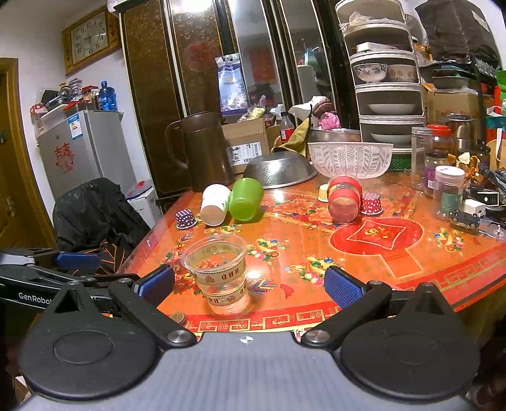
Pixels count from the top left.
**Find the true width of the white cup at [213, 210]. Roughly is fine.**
Roughly 0.06 m.

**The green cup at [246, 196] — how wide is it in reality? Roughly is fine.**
Roughly 0.07 m.

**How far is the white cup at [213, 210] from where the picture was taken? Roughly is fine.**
Roughly 0.48 m.

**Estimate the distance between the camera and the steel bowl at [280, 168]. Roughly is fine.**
Roughly 0.68 m.

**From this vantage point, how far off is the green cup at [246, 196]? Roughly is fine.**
Roughly 0.48 m.

